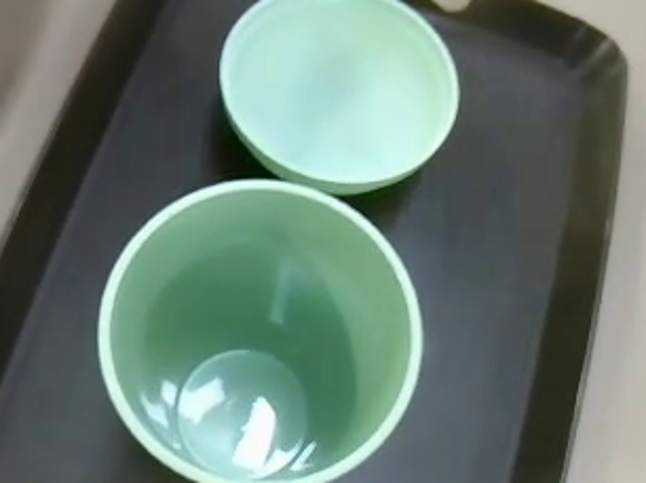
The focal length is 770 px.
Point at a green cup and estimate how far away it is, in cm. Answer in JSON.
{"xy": [260, 338], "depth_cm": 34.3}
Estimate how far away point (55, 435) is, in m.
0.35
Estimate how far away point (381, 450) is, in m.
0.36
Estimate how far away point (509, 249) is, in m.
0.39
